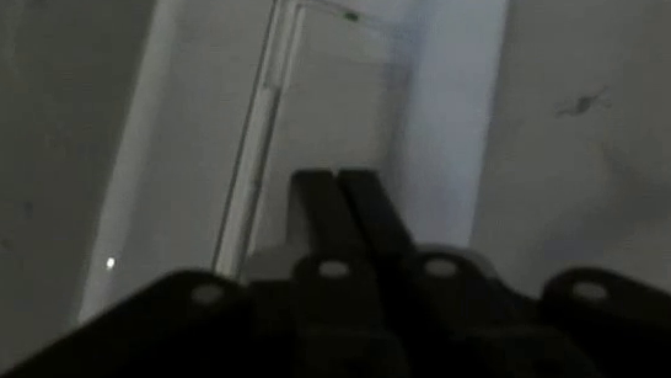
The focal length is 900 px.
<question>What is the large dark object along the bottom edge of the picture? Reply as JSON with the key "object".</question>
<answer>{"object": "robot gripper"}</answer>
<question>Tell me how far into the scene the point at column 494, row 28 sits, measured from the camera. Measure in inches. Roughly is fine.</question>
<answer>8 inches</answer>
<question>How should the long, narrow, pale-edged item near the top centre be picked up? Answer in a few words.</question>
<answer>Gently, across its narrow width</answer>
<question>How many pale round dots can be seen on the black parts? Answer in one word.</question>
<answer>Four</answer>
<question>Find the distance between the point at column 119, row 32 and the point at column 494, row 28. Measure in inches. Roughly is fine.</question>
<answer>3 inches</answer>
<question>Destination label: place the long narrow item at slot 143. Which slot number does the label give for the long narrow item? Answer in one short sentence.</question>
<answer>The label gives slot 143.</answer>
